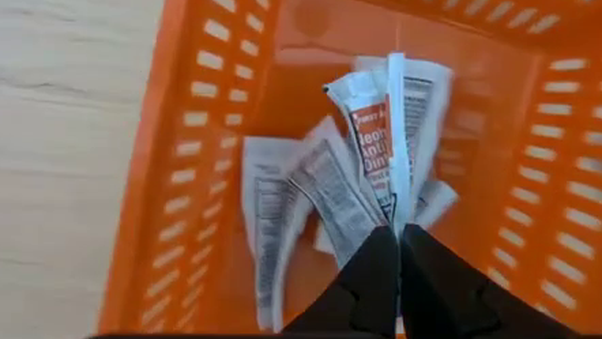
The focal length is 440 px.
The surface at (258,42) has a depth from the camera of 13 centimeters.
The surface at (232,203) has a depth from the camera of 14 centimeters.
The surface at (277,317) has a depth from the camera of 14 centimeters.
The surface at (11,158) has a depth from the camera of 15 centimeters.
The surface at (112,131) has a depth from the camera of 14 centimeters.
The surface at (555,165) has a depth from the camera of 12 centimeters.
